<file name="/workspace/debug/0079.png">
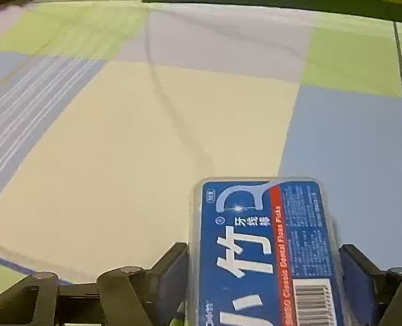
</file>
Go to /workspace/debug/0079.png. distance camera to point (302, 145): 219 mm.
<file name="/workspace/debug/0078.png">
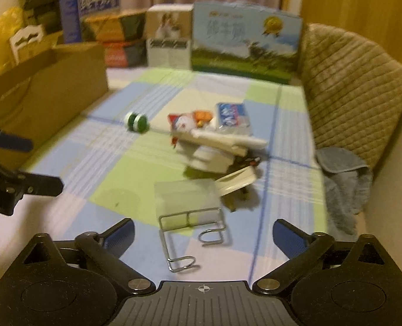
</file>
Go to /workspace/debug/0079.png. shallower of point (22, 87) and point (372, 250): Point (372, 250).
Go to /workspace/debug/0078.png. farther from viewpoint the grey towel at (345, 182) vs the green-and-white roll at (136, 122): The grey towel.
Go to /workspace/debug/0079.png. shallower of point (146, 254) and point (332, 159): Point (146, 254).
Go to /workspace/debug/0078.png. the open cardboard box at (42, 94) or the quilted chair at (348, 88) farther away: The quilted chair.
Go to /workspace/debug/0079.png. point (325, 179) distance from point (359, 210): 25 mm.
